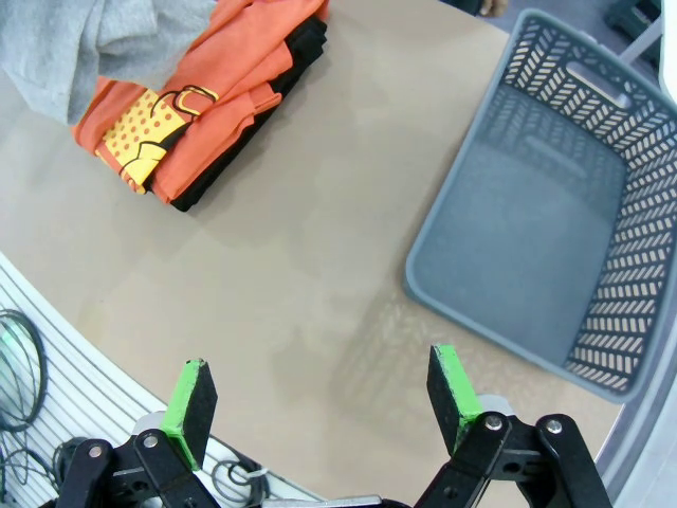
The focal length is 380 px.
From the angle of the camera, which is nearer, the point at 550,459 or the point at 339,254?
the point at 550,459

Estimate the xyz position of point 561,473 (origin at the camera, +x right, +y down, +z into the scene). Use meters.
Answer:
(0.053, 0.050, 0.070)

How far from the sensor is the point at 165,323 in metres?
0.380

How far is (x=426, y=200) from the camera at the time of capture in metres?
0.384

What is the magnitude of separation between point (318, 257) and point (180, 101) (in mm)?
204

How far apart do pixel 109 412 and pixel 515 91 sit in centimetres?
74.0

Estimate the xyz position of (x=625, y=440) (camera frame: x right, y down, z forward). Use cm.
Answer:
(113.0, 69.6, 108.4)

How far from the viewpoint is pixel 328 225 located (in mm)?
385

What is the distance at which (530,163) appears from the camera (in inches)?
15.02

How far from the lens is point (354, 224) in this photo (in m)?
0.384

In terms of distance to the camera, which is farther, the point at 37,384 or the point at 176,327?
the point at 37,384

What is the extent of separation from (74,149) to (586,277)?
2.138 feet

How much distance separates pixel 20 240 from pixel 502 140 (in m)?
0.634

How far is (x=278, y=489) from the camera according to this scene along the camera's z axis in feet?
1.591

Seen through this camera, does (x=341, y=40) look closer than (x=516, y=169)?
No

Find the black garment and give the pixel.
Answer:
(239, 146)

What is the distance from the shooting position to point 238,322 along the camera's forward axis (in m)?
0.377

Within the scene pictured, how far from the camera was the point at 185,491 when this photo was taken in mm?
71
